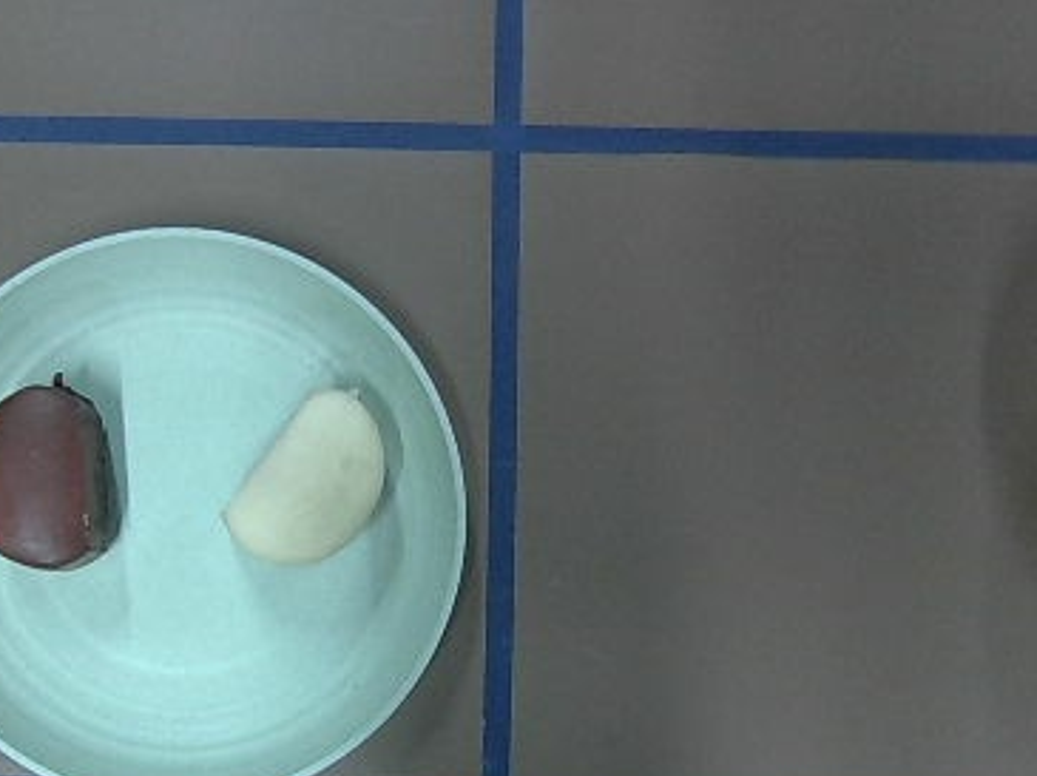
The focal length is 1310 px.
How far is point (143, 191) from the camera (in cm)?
48.1
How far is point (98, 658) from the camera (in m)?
0.478
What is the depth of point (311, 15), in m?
0.480
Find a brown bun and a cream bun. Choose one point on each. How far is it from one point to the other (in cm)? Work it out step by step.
Brown bun: pixel (44, 476), depth ≈ 43.6 cm
Cream bun: pixel (308, 481), depth ≈ 44.1 cm
Gap in the image plane ≈ 8.8 cm
Depth gap = 44.1 − 43.6 = 0.5 cm
Straight-line distance = √(gap in the image plane² + depth gap²) = √(8.8² + 0.5²) = 8.8 cm
